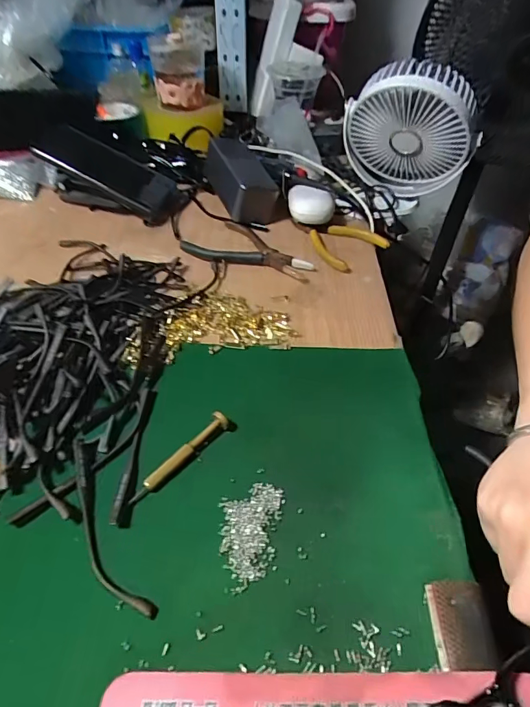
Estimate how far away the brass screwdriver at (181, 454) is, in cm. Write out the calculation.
Opposite edges: (127, 503), (227, 418)
True span parallel to the image plane ≈ 9.4 cm
Span in pixels = √((227 − 127)² + (503 − 418)²) = 131 px
Focal length ≈ 440 px
Distance = focal length × true span / span in pixels = 440 × 9.4 / 131 = 31.6 cm
